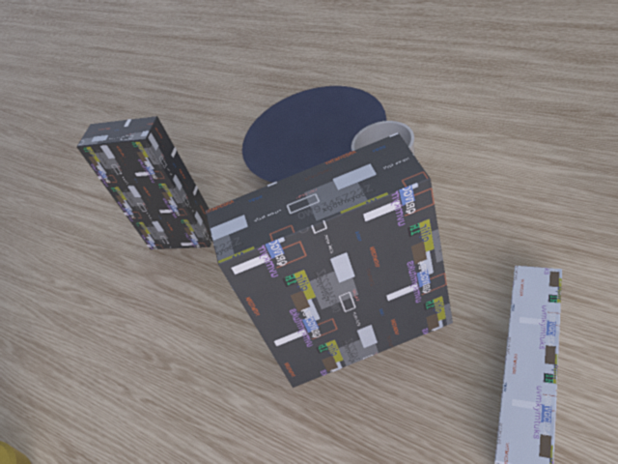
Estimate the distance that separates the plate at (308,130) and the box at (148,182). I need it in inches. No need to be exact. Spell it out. Ten inches
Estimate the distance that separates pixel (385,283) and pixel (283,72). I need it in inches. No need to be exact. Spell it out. Twenty-two inches
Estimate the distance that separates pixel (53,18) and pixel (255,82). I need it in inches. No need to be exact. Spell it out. Twenty-seven inches
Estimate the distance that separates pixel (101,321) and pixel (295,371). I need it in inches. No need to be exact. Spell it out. Eleven inches
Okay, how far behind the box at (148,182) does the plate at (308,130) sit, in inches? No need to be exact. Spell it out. Seven inches
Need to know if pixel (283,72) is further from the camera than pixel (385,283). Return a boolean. True
